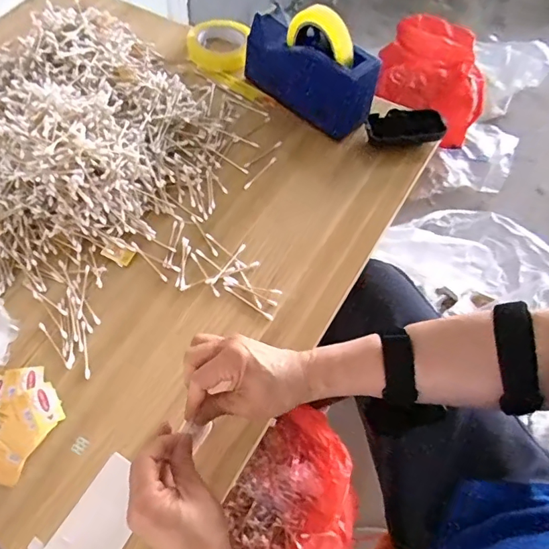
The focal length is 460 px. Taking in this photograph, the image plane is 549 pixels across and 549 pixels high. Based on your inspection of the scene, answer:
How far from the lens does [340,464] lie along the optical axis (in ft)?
2.71

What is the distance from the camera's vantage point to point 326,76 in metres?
0.75

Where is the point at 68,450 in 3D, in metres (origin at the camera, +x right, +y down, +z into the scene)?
(-0.232, 0.199, 0.475)

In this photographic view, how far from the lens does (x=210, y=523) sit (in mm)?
352

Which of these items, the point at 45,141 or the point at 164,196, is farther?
the point at 164,196

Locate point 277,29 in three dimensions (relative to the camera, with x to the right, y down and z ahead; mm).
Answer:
(-1, -376, 766)

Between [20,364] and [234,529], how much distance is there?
515mm

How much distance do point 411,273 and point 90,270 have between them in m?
0.85

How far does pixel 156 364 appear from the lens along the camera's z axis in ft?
1.81

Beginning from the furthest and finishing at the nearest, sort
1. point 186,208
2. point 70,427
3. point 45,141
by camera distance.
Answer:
1. point 186,208
2. point 45,141
3. point 70,427

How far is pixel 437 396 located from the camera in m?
0.39

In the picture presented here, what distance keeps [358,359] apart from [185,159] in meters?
0.45

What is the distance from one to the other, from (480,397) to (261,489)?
0.58 metres

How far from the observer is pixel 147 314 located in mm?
575

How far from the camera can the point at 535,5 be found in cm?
198.9

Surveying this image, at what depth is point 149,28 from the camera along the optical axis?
0.93m

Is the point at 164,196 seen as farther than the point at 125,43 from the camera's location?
No

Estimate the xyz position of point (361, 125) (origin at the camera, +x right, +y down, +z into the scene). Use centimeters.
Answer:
(13.3, -23.1, 77.8)

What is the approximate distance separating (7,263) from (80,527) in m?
0.36

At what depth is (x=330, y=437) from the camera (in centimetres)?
85.8

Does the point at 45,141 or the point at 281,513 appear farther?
the point at 281,513

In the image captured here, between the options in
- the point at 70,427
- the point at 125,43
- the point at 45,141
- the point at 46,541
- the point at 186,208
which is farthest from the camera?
the point at 125,43

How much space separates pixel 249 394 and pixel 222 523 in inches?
4.30
